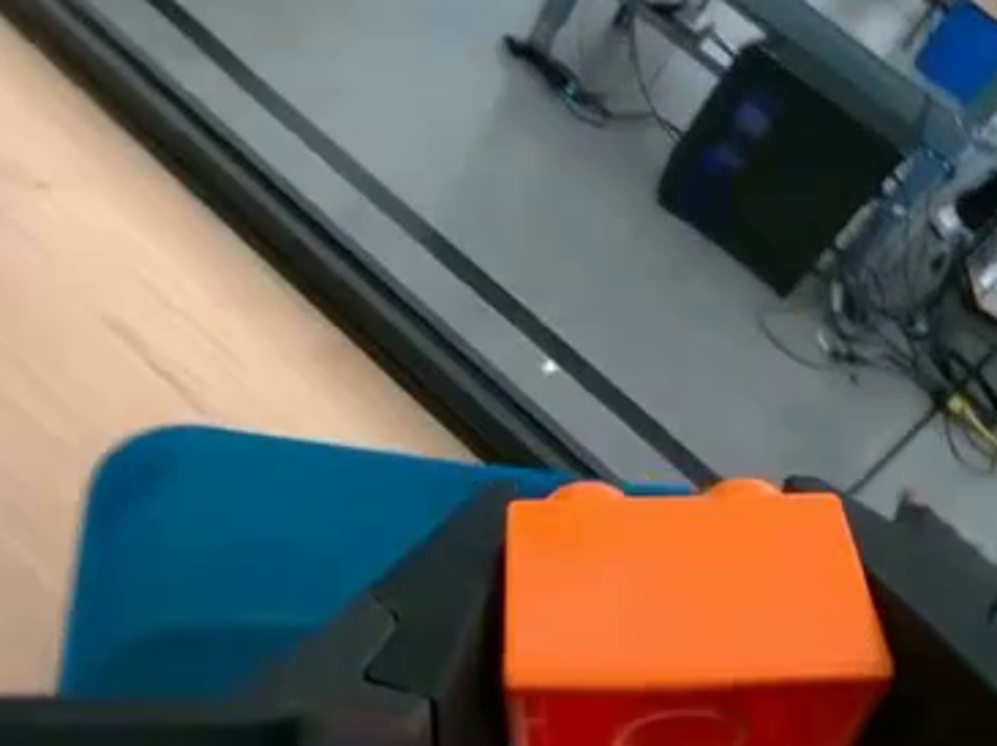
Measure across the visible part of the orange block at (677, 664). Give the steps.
Actual size ~ 3.2 cm
Edge pixels: (502, 664), (892, 664)
Size in pixels = 892 - 502 = 390 px
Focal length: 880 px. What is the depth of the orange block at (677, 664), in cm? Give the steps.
Distance = focal length * actual size / size in pixels = 880 * 3.2 / 390 = 7.2 cm
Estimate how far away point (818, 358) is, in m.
2.226
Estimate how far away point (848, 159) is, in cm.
214.3
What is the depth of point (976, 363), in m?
2.488
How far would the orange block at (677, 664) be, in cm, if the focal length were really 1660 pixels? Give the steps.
Distance = focal length * actual size / size in pixels = 1660 * 3.2 / 390 = 13.6 cm
